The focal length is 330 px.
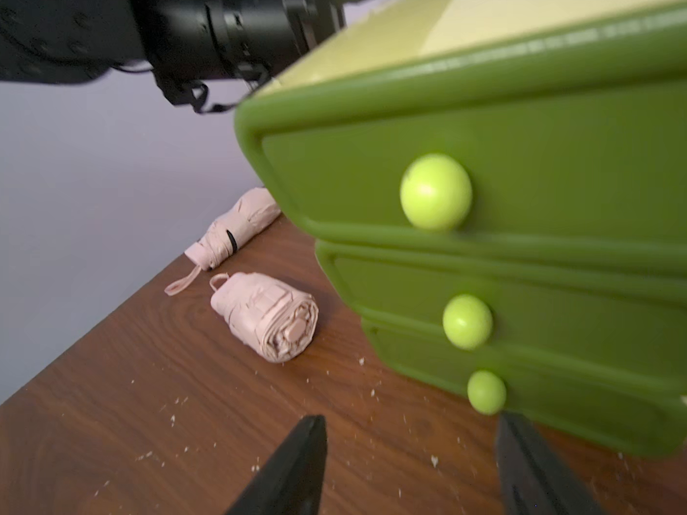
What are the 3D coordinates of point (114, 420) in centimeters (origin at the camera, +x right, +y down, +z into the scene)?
(-24.2, 16.3, 40.2)

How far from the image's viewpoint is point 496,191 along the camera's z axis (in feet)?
0.31

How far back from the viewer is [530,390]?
180mm

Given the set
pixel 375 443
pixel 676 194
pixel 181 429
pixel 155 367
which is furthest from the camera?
pixel 155 367

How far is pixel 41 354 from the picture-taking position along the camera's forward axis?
0.56 metres

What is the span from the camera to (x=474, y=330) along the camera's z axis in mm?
139

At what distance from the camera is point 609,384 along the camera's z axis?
0.13m

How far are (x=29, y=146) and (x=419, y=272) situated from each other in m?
0.62

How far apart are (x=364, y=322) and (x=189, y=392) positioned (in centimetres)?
24.5

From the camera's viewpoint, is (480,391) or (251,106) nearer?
(251,106)

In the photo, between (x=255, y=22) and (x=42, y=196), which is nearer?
(x=255, y=22)

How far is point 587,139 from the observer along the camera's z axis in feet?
0.24

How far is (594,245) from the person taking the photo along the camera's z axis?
0.09 meters

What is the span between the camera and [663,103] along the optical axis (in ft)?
0.19

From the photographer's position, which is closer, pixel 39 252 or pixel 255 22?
pixel 255 22

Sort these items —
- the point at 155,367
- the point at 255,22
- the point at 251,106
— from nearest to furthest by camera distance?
the point at 251,106
the point at 255,22
the point at 155,367

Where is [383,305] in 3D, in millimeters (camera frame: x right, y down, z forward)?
(26, 27, 195)

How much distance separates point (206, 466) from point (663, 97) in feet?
1.20

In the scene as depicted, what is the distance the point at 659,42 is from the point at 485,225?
0.06m

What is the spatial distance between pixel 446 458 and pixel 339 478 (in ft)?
0.26

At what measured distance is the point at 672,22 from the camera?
5.2 centimetres

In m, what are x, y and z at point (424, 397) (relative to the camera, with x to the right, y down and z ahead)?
(0.066, 0.103, 0.254)

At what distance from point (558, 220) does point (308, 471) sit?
94mm
